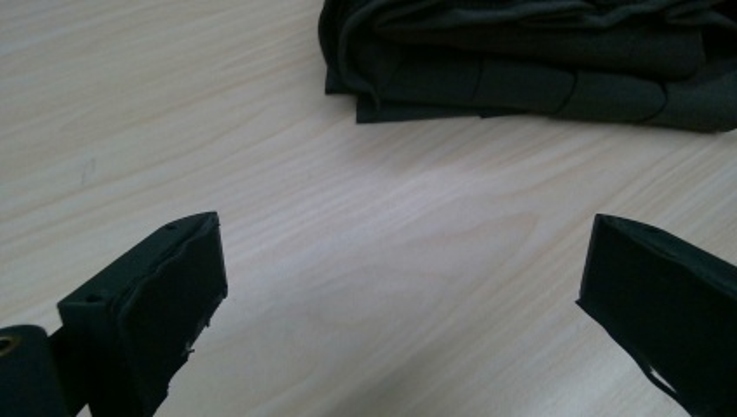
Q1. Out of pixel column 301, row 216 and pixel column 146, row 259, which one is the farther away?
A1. pixel column 301, row 216

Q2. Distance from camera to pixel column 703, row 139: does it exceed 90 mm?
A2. Yes.

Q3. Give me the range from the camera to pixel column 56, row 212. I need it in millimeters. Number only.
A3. 190

